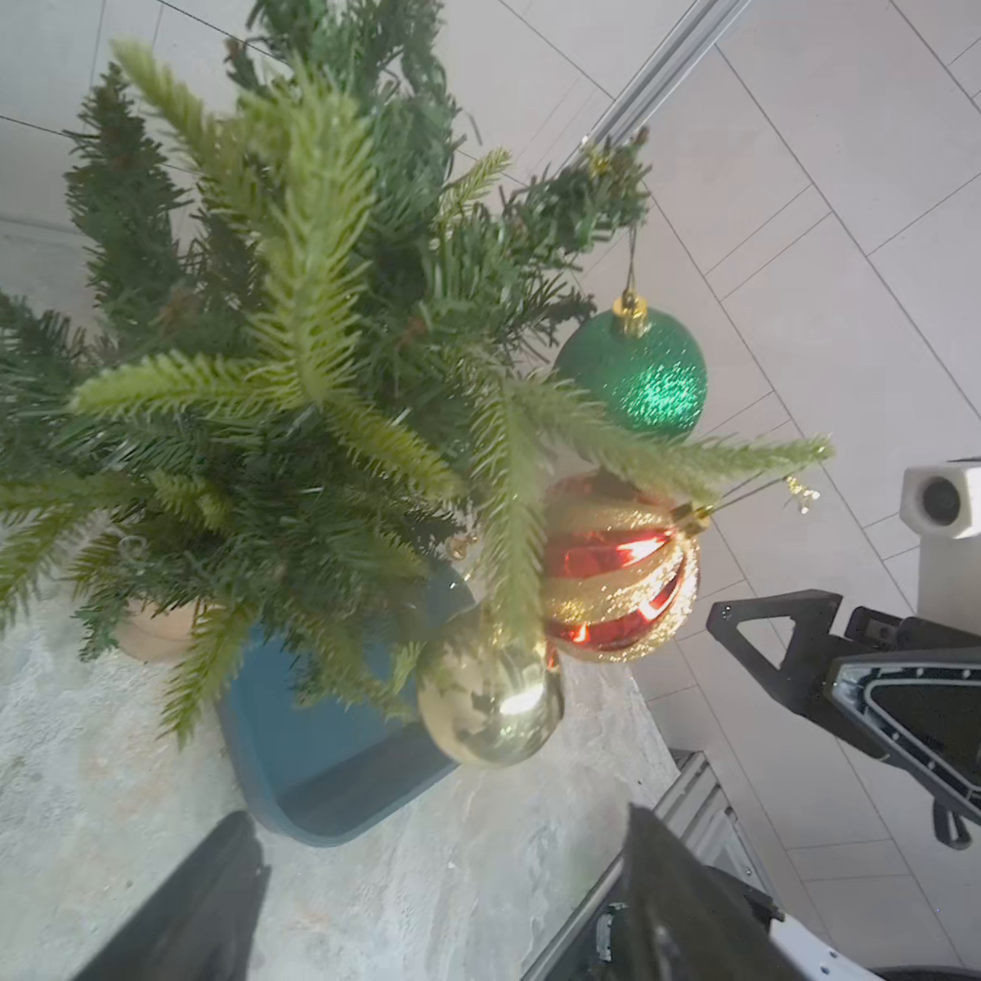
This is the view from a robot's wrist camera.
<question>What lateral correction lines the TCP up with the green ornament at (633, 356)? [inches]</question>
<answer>2.5 inches to the right</answer>
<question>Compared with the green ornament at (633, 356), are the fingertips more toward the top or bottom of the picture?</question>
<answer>Bottom</answer>
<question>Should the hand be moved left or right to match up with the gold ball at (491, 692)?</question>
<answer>Right</answer>
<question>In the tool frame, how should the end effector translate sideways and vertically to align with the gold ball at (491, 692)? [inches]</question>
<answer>0.6 inches to the right; 2.0 inches down</answer>
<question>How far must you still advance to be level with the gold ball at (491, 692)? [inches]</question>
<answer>Roughly 3.1 inches</answer>
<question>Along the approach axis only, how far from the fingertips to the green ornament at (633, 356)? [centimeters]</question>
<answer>Roughly 12.7 centimeters</answer>
